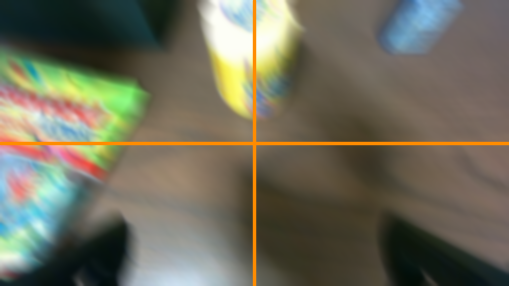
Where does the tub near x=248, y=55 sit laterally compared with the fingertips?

Left 3 mm

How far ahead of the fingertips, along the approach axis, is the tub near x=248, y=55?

About 92 mm

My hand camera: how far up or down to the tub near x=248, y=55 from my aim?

Up 54 mm

